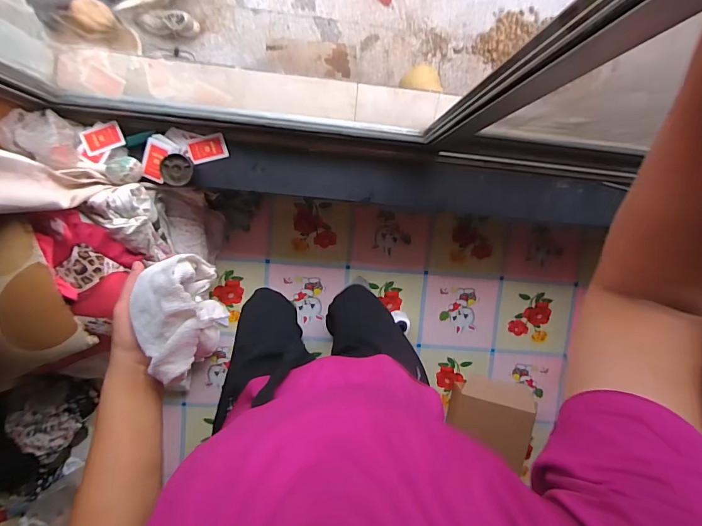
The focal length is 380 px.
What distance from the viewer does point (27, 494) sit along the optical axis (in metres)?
0.994

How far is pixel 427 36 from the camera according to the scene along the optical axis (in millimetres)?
1878

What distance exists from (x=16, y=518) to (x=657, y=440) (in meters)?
1.431

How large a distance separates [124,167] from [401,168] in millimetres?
665

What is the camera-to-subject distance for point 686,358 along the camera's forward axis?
288mm

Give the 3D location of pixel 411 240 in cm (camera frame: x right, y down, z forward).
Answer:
(20.7, -7.8, 130.3)

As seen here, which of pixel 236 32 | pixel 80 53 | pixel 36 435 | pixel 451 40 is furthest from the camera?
pixel 451 40

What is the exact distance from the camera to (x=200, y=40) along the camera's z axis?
1.705 m

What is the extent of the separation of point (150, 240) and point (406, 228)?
771mm

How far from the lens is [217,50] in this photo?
67.33 inches

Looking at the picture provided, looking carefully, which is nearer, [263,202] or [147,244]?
[147,244]

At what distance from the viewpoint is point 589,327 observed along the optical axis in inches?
12.48

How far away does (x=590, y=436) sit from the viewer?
0.243 metres

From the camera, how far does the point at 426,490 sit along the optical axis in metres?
0.235

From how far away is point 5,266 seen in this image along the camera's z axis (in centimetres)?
79.0

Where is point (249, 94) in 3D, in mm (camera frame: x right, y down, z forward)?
(-255, -423, 957)

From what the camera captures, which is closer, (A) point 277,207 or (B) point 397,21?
(A) point 277,207

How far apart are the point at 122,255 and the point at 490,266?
1130mm

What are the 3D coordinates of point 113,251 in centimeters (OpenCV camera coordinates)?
(-55.2, -2.6, 88.7)

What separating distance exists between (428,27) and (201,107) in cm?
146.8

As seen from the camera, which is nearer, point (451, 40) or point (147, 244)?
point (147, 244)

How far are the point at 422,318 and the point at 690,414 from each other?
1.053m

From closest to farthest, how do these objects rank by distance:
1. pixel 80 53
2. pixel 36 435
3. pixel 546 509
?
pixel 546 509 → pixel 80 53 → pixel 36 435
